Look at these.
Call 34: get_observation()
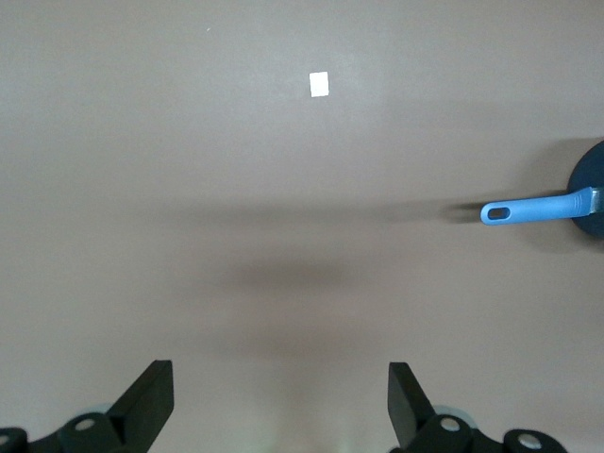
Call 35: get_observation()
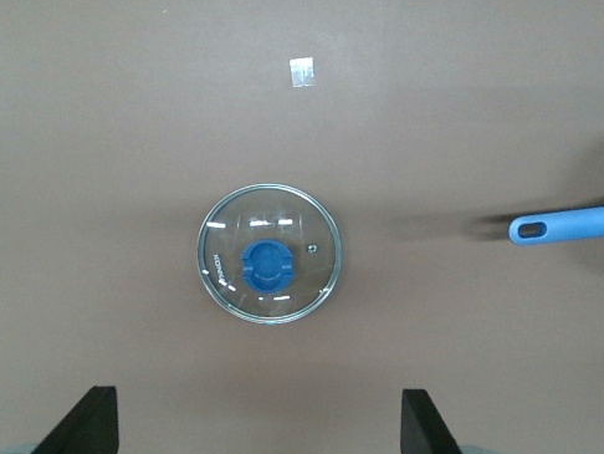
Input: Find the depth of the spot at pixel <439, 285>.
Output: 0.586 metres
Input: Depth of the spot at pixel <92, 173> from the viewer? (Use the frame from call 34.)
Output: 0.526 metres
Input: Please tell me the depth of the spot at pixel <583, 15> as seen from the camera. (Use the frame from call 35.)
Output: 0.520 metres
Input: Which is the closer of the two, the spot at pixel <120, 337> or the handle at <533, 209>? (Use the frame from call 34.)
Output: the handle at <533, 209>
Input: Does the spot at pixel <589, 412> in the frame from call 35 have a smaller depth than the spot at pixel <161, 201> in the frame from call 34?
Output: no
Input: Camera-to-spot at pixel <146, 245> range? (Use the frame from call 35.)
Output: 0.571 metres
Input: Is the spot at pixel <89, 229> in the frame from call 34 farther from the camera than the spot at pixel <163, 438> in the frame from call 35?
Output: no
